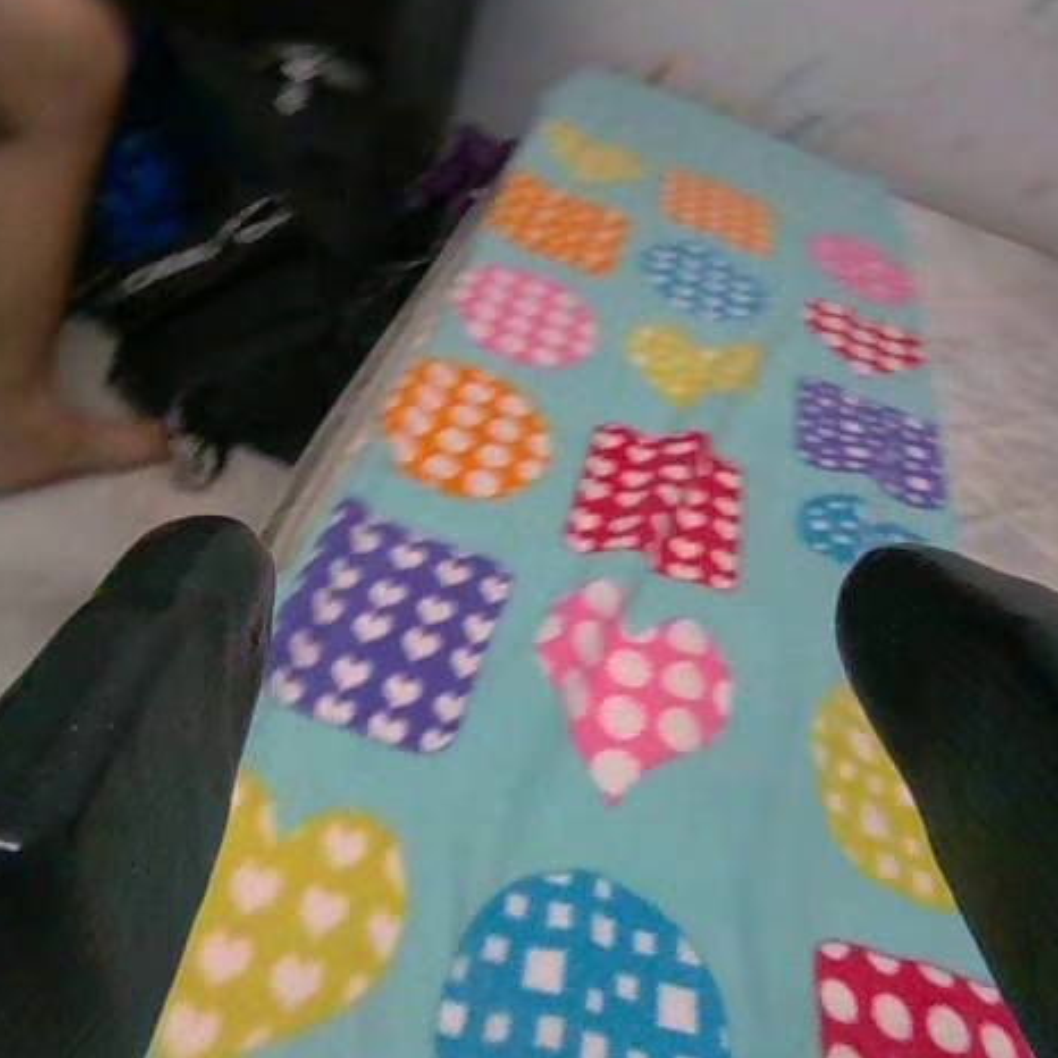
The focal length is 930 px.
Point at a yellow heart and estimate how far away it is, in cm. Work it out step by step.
Location: (684, 368)
Edge pixels: (630, 355), (751, 383)
Apparent size = sqrt((751 - 630)^2 + (383 - 355)^2) = 124 px
Real size ≈ 11.1 cm
Depth = focal length * real size / apparent size = 930 * 11.1 / 124 = 83.2 cm
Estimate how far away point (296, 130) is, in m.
1.067
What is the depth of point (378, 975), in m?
0.384
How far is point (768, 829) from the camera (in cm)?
48.4
